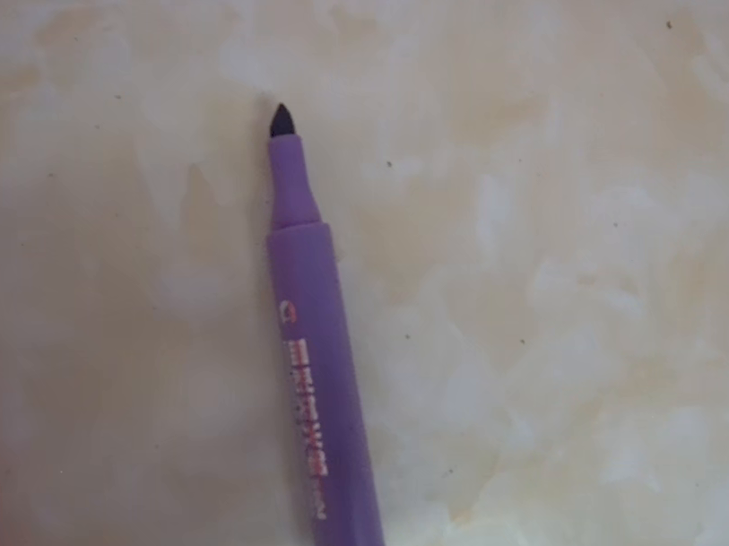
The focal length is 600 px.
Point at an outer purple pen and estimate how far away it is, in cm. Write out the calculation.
Position in the image: (299, 243)
Endpoints: (294, 404), (359, 393)
Span in pixels = sqrt((359 - 294)^2 + (404 - 393)^2) = 66 px
Actual span: about 1.4 cm
Distance from the camera = focal length * actual span / span in pixels = 600 * 1.4 / 66 = 12.7 cm
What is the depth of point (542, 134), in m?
0.159
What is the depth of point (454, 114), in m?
0.154
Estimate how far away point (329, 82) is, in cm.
14.8
